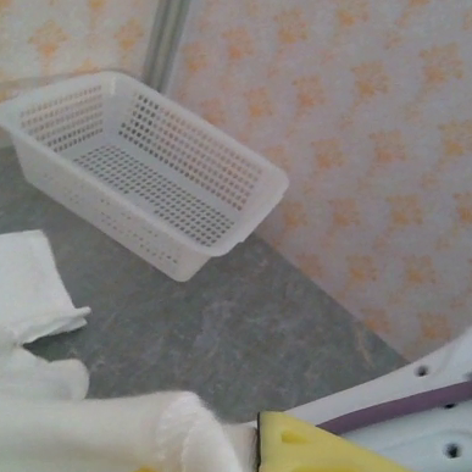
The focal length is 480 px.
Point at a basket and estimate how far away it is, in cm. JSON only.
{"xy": [126, 157], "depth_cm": 78.6}
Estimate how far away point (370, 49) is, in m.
0.628
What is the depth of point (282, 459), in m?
0.074
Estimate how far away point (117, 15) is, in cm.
71.0
